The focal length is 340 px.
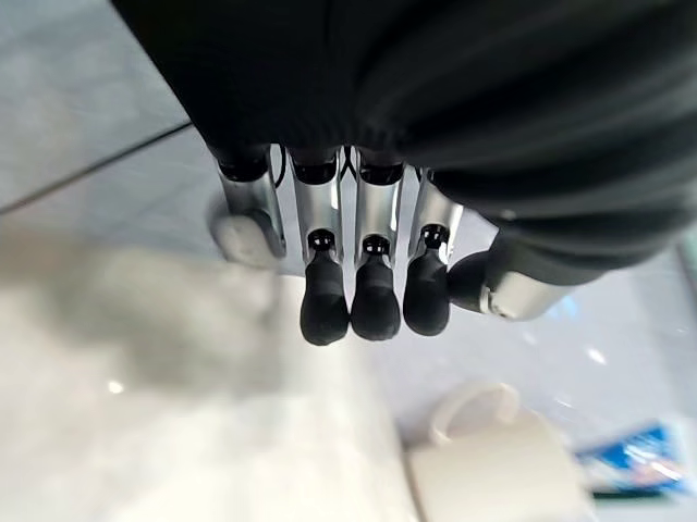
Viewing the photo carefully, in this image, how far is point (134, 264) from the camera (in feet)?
0.437

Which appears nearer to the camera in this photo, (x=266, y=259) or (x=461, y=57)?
(x=461, y=57)

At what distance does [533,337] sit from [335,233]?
270mm

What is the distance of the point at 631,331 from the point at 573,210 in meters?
0.346

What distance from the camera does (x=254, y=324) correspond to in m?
0.150

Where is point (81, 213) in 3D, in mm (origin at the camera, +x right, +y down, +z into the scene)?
(-259, -63, 325)

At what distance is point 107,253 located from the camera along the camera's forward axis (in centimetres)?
13.1

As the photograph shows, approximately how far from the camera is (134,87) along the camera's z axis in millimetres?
322

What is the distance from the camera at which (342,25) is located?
50 millimetres

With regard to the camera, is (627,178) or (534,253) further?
(534,253)

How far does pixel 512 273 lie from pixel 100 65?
0.418m

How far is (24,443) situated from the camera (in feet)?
0.261

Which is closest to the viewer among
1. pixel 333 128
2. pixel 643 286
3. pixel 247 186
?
pixel 333 128

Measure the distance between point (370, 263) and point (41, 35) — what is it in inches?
17.04

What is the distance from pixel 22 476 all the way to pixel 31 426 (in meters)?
0.012

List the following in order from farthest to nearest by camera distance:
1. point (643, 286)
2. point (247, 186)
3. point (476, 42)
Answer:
point (643, 286) > point (247, 186) > point (476, 42)

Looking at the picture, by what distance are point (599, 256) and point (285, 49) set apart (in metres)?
0.072

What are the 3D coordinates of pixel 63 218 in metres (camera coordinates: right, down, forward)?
(-0.275, -0.059, 0.325)

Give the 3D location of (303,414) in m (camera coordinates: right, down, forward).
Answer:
(-0.021, 0.055, 0.140)

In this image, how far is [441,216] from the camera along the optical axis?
12.2 cm

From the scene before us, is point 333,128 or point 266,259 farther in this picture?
point 266,259

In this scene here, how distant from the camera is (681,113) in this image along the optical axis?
0.153ft

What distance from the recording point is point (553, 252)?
0.250 feet
